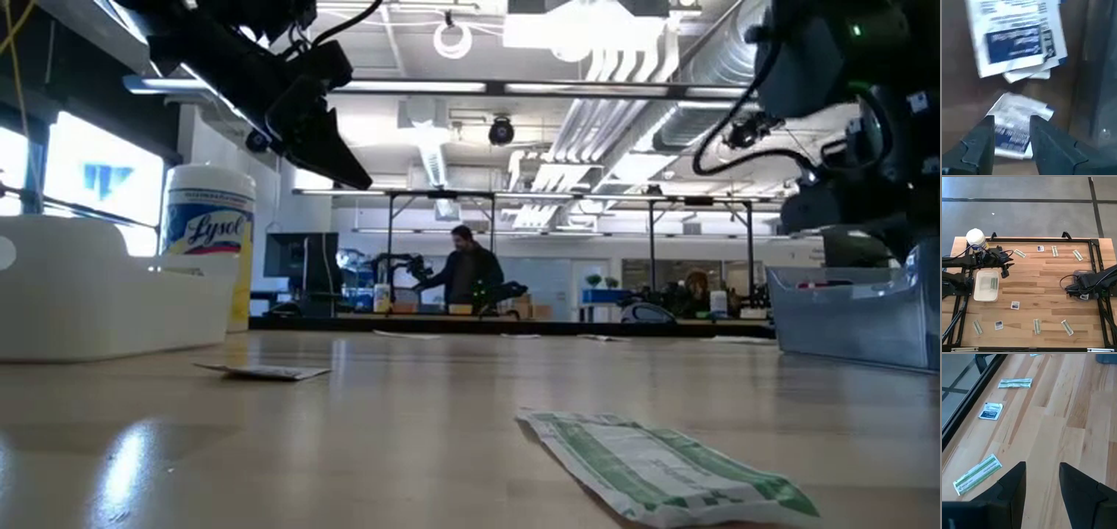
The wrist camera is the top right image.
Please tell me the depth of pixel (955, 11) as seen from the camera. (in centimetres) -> About 12.2 centimetres.
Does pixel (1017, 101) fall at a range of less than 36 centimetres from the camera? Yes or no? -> Yes
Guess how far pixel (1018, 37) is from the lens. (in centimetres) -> Pixel (1018, 37) sits about 12.8 centimetres away.
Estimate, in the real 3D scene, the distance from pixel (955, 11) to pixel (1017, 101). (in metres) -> My estimate is 0.077 metres.
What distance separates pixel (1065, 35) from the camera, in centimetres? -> Estimated at 15.7 centimetres.
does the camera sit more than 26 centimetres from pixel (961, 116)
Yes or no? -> No
